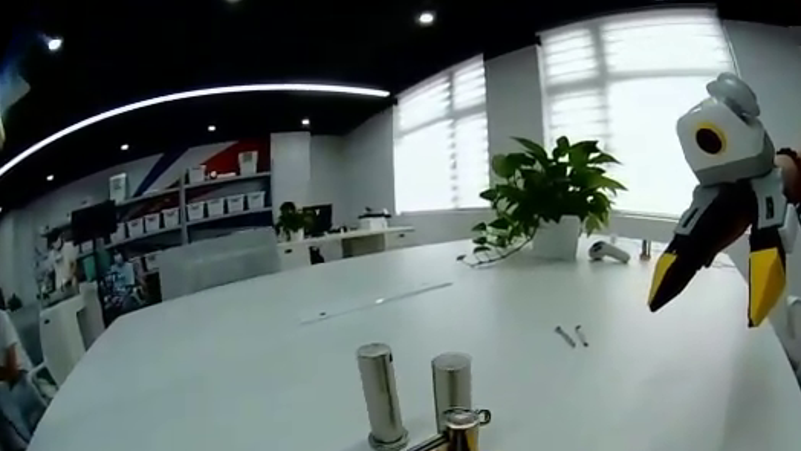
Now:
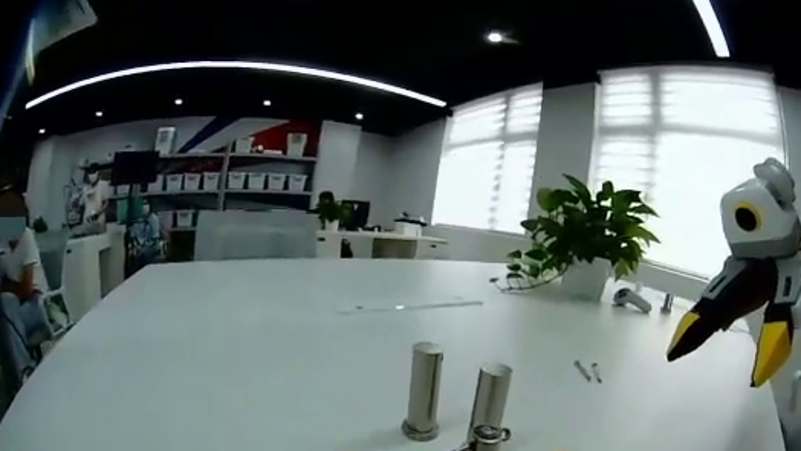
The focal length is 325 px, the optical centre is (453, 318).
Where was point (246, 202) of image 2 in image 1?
[210, 230]
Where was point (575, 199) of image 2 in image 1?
[531, 161]
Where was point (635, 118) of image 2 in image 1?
[581, 73]
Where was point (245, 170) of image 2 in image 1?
[202, 199]
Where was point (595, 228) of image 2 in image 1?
[557, 186]
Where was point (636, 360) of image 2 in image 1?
[621, 315]
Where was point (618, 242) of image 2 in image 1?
[583, 196]
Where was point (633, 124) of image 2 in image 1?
[580, 79]
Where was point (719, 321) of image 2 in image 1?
[699, 258]
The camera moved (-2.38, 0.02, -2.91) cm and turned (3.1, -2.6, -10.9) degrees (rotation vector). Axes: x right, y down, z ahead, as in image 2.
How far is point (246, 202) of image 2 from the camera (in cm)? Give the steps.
Same point in image 1: (210, 230)
Lens distortion: too large to triangulate
Depth ≈ 406.3 cm
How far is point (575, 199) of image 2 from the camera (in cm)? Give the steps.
Same point in image 1: (531, 161)
Lens distortion: too large to triangulate
Depth ≈ 85.1 cm
